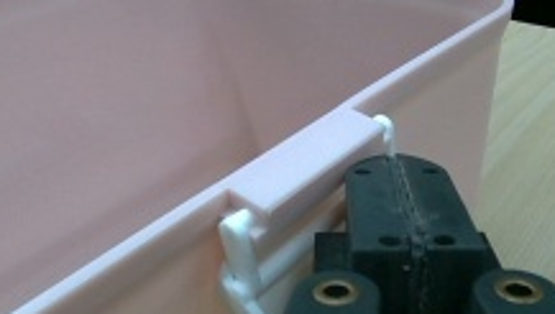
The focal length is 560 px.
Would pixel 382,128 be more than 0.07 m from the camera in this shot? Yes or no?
yes
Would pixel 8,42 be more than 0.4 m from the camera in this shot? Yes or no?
no
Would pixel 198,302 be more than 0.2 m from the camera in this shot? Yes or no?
no
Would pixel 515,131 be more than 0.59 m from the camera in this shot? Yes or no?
no
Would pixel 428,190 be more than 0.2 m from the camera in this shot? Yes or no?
no
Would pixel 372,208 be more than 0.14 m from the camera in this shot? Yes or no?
no
